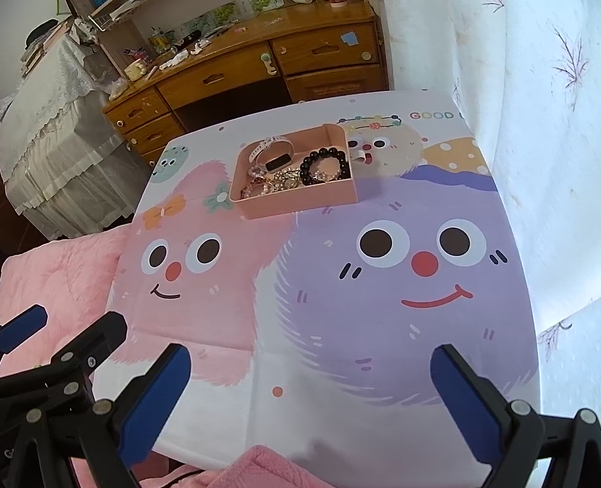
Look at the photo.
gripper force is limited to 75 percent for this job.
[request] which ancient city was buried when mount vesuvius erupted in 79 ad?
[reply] pompeii was buried by that eruption.
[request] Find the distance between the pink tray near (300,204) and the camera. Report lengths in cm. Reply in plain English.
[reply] Maybe 40.2 centimeters.
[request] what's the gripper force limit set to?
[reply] 75 percent
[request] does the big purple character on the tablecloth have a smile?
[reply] yes, the purple character is smiling.
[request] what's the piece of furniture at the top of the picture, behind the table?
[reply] it's a brown wooden desk with drawers.
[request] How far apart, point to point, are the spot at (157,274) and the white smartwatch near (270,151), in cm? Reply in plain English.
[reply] Estimated: 28.2 centimeters.
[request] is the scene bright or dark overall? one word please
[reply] bright
